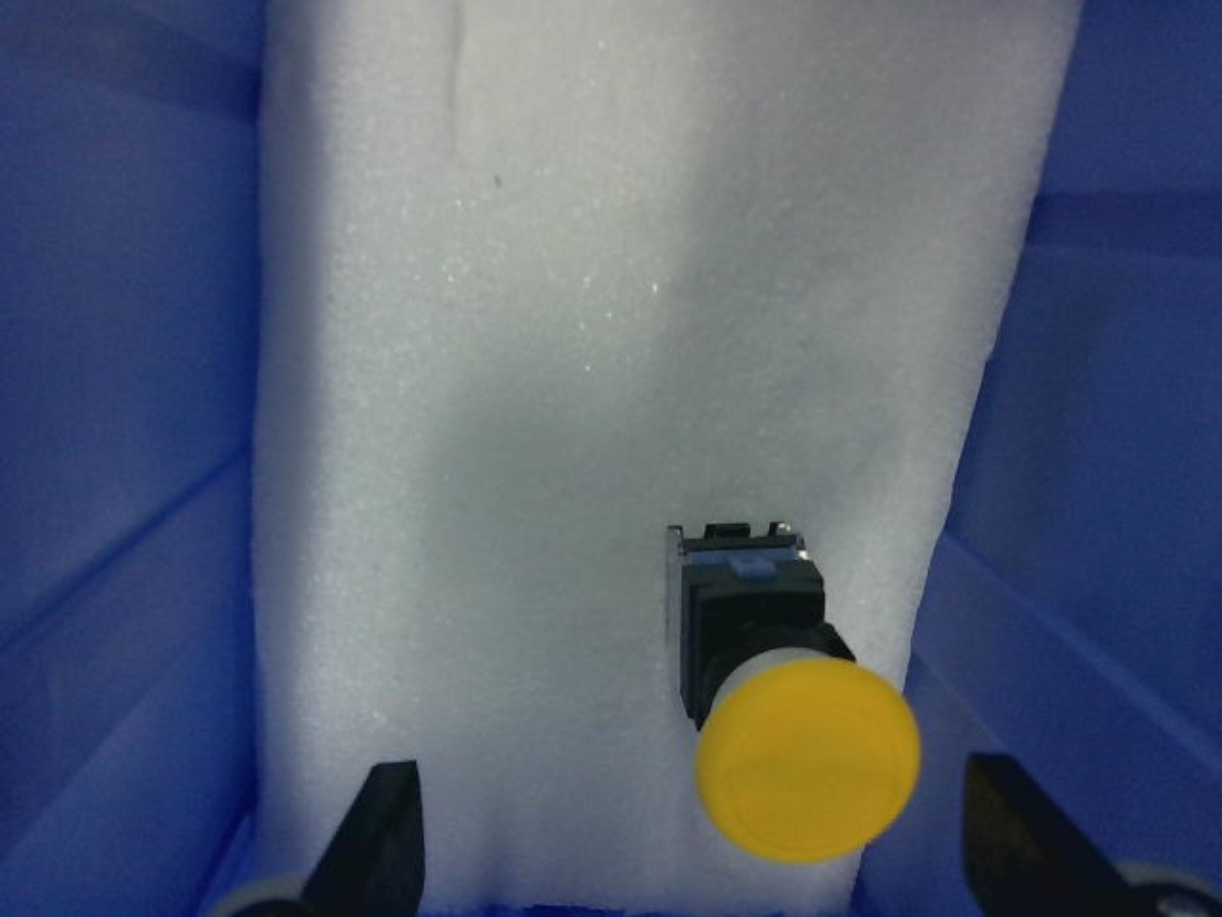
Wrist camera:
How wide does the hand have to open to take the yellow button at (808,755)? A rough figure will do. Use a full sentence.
Measured across, the yellow button at (808,755) comes to 37 millimeters.

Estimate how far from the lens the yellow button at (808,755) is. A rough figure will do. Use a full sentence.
In this image, the depth of the yellow button at (808,755) is roughly 145 millimeters.

